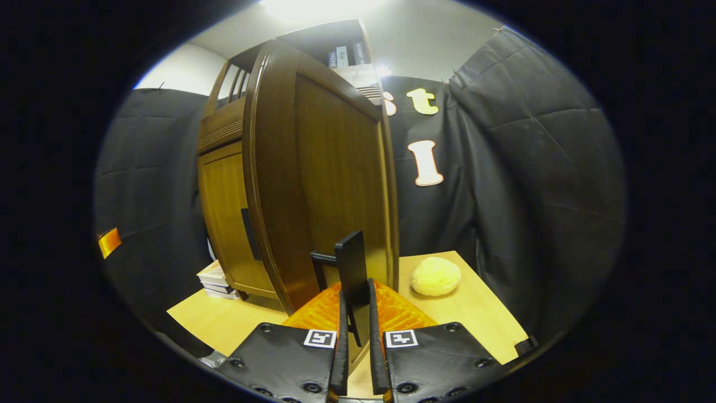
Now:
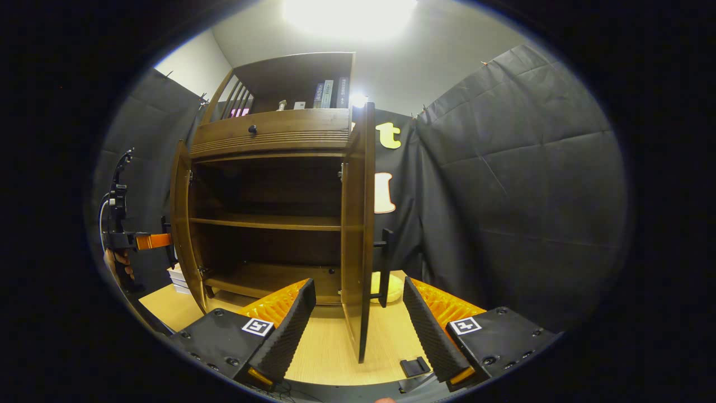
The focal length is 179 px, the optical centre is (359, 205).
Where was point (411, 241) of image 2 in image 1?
[463, 216]
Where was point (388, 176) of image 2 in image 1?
[430, 143]
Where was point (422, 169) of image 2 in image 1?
[467, 135]
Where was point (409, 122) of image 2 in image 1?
[441, 87]
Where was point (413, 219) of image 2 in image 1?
[463, 190]
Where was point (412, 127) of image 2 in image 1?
[446, 92]
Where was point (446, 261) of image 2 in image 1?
[502, 239]
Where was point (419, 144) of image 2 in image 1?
[458, 108]
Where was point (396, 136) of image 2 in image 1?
[431, 102]
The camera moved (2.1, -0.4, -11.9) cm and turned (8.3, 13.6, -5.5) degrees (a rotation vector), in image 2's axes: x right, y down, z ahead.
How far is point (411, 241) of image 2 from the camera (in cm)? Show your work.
Same point in image 1: (463, 216)
Lens distortion: too large to triangulate
Depth by eye ≈ 126.4 cm
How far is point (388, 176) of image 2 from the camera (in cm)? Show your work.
Same point in image 1: (430, 143)
Lens distortion: too large to triangulate
Depth by eye ≈ 128.8 cm
